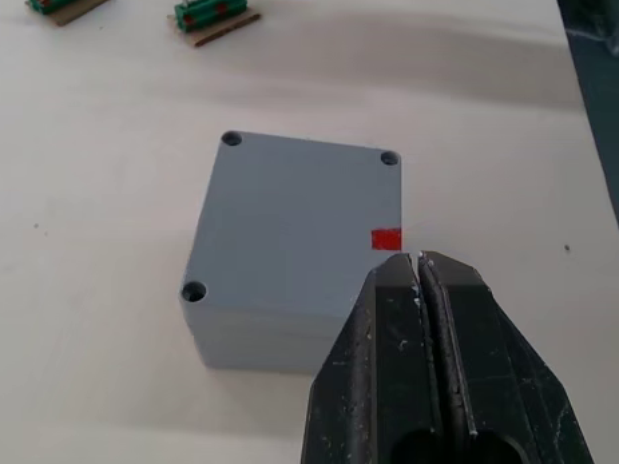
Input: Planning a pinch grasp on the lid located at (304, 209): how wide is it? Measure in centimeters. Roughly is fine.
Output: ~7 centimeters.
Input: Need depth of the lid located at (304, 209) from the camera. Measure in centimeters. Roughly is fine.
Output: ~19 centimeters.
